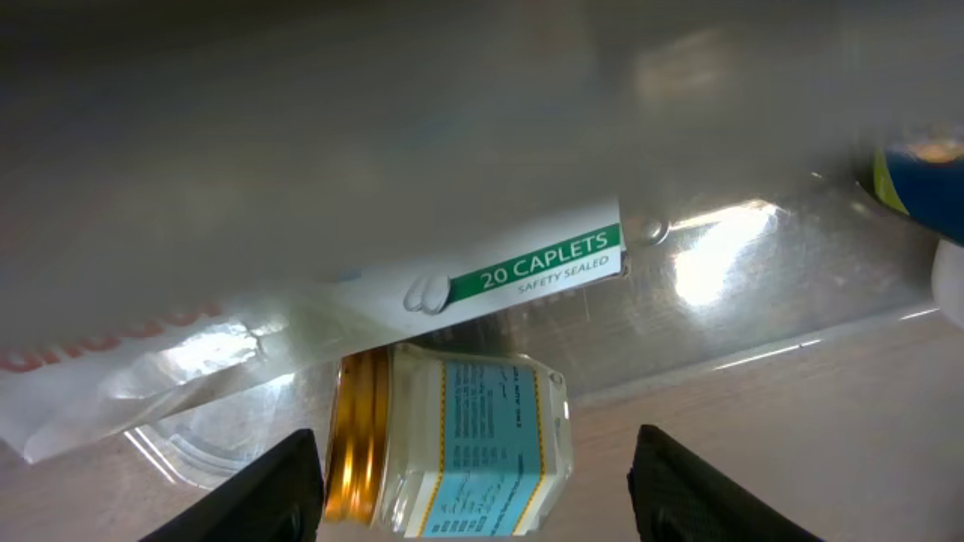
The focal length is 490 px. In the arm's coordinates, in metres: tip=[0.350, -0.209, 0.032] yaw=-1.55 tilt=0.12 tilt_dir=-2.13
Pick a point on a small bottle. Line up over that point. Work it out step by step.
Small bottle: pixel (449, 453)
Going straight down, the gripper lands at: (476, 415)
Error right in the image ≈ -0.006 m
Error up in the image ≈ -0.004 m
Image right, in the arm's axes = (cos(yaw), sin(yaw)) = (cos(-1.55), sin(-1.55)) = (0.021, -1.000)
Image up, in the arm's axes = (-sin(yaw), cos(yaw)) = (1.000, 0.021)
Move = error right × image right + error up × image up = -0.006 × (0.021, -1.000) + (-0.004) × (1.000, 0.021) = (-0.004, 0.006) m
Target = tip + move = (0.350, -0.209) + (-0.004, 0.006) = (0.346, -0.203) m
Length of the move = √((-0.004)² + 0.006²) = 0.007 m
Lined up before moving (within 0.02 m)? 0.007 < 0.02, so yes
